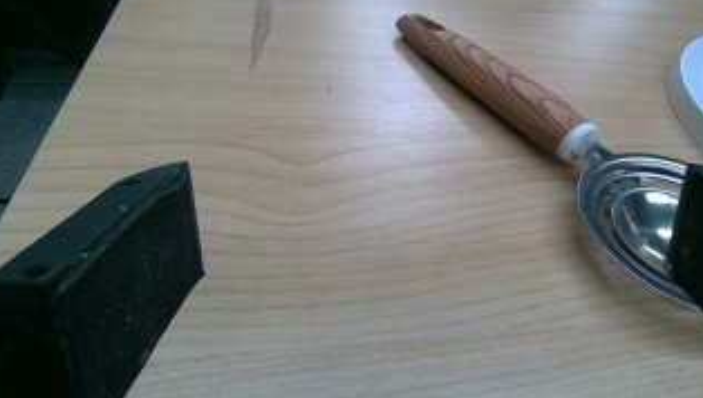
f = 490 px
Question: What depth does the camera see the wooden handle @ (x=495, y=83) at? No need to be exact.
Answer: 20 cm

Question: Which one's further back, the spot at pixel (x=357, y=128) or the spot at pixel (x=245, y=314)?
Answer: the spot at pixel (x=357, y=128)

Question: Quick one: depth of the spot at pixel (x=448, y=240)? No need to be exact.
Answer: 16 cm

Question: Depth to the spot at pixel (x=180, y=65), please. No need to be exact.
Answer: 22 cm

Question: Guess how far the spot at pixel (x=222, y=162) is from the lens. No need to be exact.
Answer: 18 cm

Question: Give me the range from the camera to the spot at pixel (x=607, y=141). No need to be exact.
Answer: 21 cm

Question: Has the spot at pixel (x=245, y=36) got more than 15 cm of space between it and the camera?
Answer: yes

